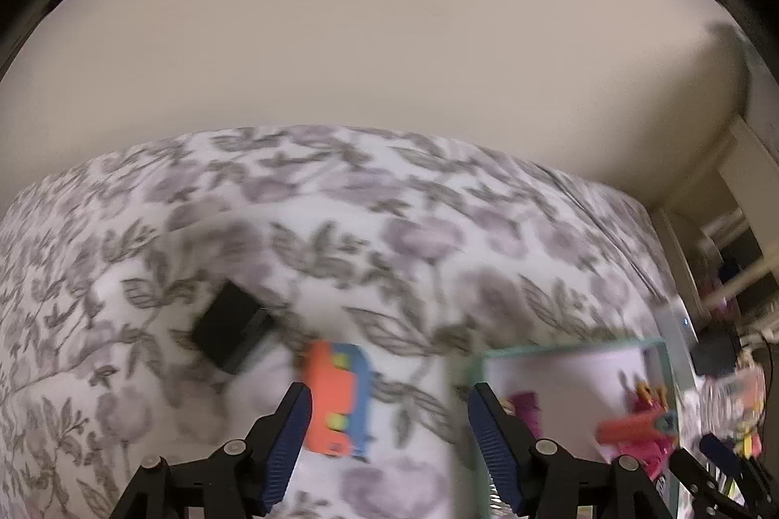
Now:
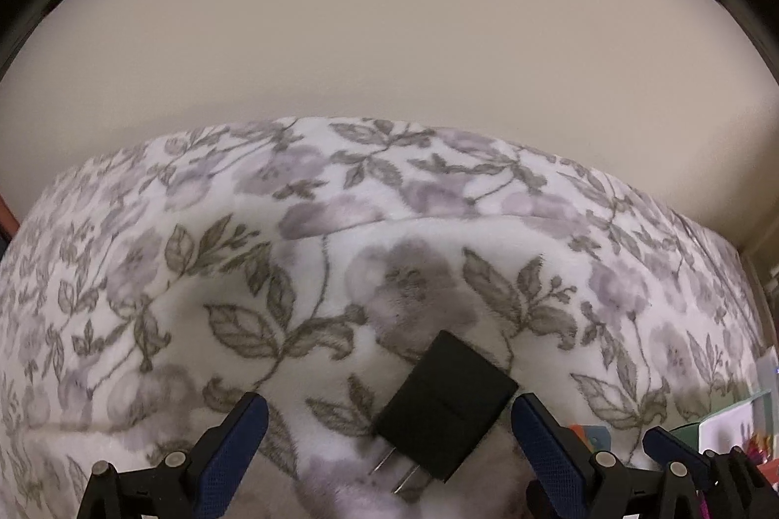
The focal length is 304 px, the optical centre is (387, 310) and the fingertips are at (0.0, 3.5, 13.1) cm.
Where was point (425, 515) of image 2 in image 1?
[228, 403]
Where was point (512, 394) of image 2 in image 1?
[266, 321]
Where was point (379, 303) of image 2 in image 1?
[213, 267]
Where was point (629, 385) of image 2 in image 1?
[414, 318]
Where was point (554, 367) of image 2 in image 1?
[330, 302]
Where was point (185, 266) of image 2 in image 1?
[112, 257]
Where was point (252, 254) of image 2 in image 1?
[149, 244]
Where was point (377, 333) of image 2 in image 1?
[208, 286]
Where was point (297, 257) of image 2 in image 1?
[171, 243]
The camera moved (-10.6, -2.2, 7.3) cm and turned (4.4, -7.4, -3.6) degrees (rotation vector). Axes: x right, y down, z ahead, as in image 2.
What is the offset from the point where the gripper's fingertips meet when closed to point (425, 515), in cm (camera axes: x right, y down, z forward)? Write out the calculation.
Match in image 1: (228, 403)
Lens distortion: too large to triangulate
Depth by eye ≈ 11.4 cm
Right of the camera ≈ 1.7 cm
Down from the camera ≈ 9.3 cm
From the fingertips = (right, down, depth) − fingertips = (1.7, 9.3, 11.4) − (0.0, 3.5, 13.1) = (1.7, 5.8, -1.7) cm
If I closed now, would that point be between the fingertips? no
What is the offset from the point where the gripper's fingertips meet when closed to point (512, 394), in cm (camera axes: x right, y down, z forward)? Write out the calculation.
Match in image 1: (266, 321)
Lens distortion: too large to triangulate
Depth by eye ≈ 11.3 cm
Right of the camera ≈ 5.1 cm
Down from the camera ≈ 3.4 cm
From the fingertips = (right, down, depth) − fingertips = (5.1, 3.4, 11.3) − (0.0, 3.5, 13.1) = (5.1, -0.1, -1.8) cm
If I closed now, would that point be between the fingertips? no
